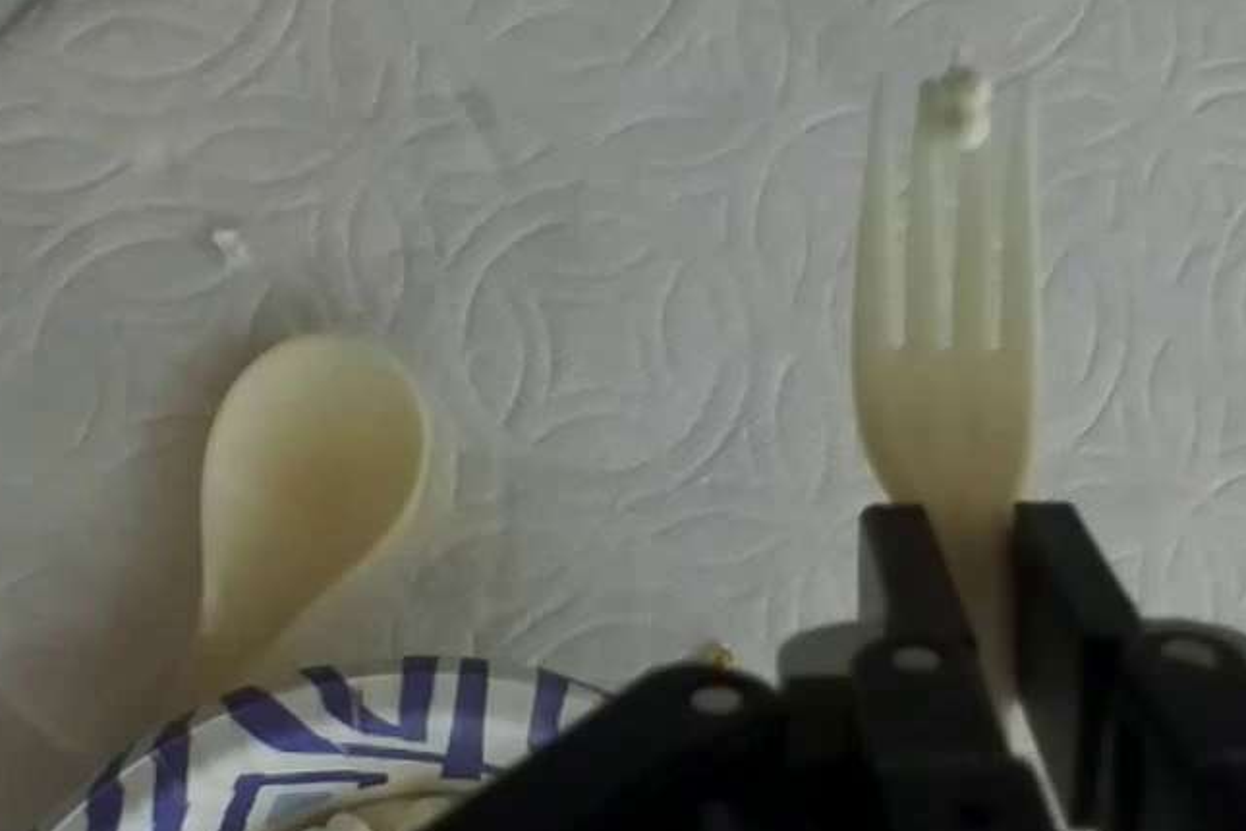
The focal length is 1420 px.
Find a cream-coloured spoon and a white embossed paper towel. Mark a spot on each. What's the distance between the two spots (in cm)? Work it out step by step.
Cream-coloured spoon: pixel (313, 462), depth ≈ 24.5 cm
White embossed paper towel: pixel (425, 95), depth ≈ 25.5 cm
Gap across the image ≈ 6.8 cm
Depth gap = 25.5 − 24.5 = 1.0 cm
Total distance = √(gap across the image² + depth gap²) = √(6.8² + 1.0²) = 6.9 cm
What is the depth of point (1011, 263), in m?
0.175
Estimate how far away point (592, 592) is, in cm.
25.8
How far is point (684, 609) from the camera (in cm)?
26.0
